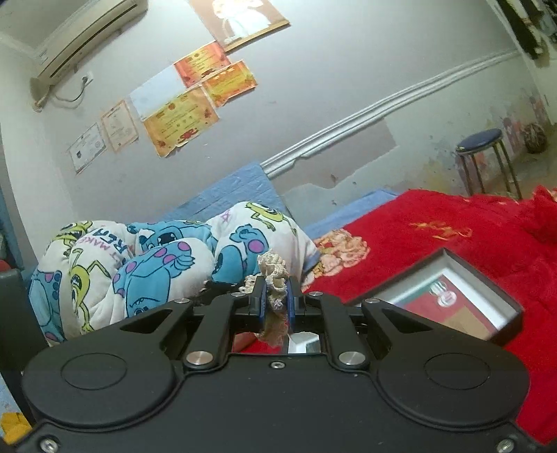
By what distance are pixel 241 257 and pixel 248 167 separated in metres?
0.817

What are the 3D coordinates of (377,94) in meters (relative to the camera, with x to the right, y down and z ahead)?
(0.569, -0.711, 1.284)

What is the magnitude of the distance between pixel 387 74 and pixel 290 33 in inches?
24.29

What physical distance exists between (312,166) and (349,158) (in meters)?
0.208

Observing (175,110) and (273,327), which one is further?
(175,110)

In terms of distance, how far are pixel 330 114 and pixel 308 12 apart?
27.78 inches

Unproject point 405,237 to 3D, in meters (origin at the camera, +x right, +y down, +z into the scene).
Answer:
(0.308, 0.045, 0.569)

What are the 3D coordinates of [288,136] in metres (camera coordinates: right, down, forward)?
(0.057, -0.428, 1.298)

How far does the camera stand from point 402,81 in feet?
4.189

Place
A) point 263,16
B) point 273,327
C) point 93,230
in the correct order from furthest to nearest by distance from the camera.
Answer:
point 263,16 > point 93,230 > point 273,327

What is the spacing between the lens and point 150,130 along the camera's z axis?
1.252 m

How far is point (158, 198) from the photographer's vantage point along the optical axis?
4.289ft

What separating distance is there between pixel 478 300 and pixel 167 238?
778 millimetres

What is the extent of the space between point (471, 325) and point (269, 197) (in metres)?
1.138

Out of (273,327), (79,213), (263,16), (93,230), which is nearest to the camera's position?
(273,327)

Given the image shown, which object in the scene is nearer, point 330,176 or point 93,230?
point 93,230

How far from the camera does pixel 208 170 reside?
130.2 centimetres

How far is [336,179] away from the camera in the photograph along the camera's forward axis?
1330 millimetres

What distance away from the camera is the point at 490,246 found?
0.325m

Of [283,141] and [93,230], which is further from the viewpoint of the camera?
[283,141]

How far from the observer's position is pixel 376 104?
1288 millimetres

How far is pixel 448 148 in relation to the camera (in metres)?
1.329

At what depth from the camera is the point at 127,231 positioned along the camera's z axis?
0.732 m
